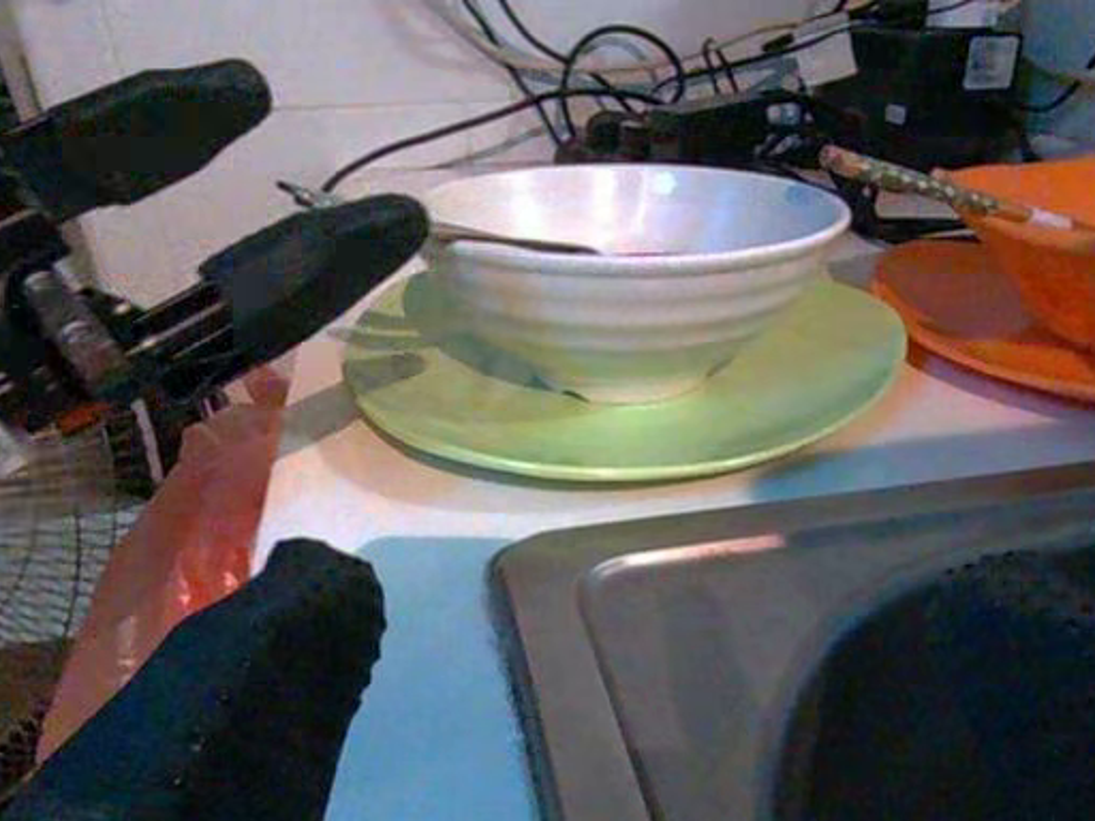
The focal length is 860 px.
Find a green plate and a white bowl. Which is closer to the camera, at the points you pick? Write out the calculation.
Green plate: at (460, 400), depth ≈ 31.0 cm
White bowl: at (617, 326), depth ≈ 26.6 cm
Compare the depths: 26.6 < 31.0
Answer: white bowl
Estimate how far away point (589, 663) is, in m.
0.200
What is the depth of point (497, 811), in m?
0.167
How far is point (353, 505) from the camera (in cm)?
26.8
